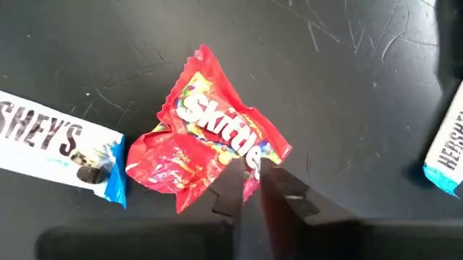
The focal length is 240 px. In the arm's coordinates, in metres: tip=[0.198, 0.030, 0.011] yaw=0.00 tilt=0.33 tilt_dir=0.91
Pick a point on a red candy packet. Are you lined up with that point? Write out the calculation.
Red candy packet: at (211, 131)
Spot straight below the gripper: (252, 168)
Gap right in the image ≈ -0.019 m
Gap up in the image ≈ 0.018 m
Image right, in the arm's axes = (cos(yaw), sin(yaw)) = (cos(0.00), sin(0.00)) = (1.000, 0.000)
Image up, in the arm's axes = (-sin(yaw), cos(yaw)) = (0.000, 1.000)
Move = gap right × image right + gap up × image up = -0.019 × (1.000, 0.000) + 0.018 × (0.000, 1.000) = (-0.019, 0.018) m
Target = tip + move = (0.198, 0.030) + (-0.019, 0.018) = (0.179, 0.048) m
Distance to move = √((-0.019)² + 0.018²) = 0.026 m
Lined up (within 0.02 m)? 0.026 ≥ 0.02, so no
